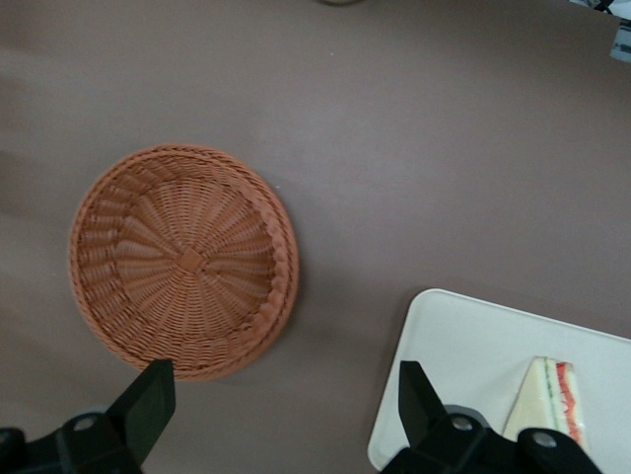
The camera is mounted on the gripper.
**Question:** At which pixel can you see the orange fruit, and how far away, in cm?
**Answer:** I can't see the orange fruit here.

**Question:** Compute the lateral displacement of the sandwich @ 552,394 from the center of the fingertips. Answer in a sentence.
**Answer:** It's 30.3 cm right.

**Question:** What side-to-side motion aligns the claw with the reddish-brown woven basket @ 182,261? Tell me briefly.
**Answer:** Maybe 16.7 cm left.

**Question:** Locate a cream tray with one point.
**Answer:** 463,365

